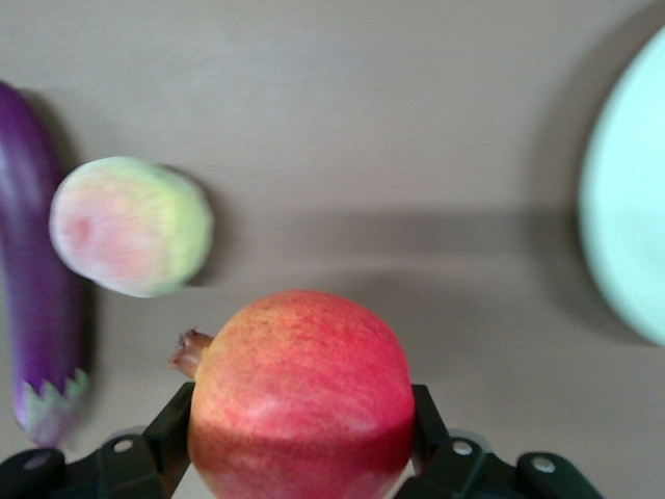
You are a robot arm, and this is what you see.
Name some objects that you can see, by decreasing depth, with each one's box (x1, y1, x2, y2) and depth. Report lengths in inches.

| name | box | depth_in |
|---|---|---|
| light turquoise plate | [579, 28, 665, 345] | 9.5 |
| purple eggplant | [0, 82, 88, 447] | 9.4 |
| green pink peach | [50, 157, 213, 297] | 7.6 |

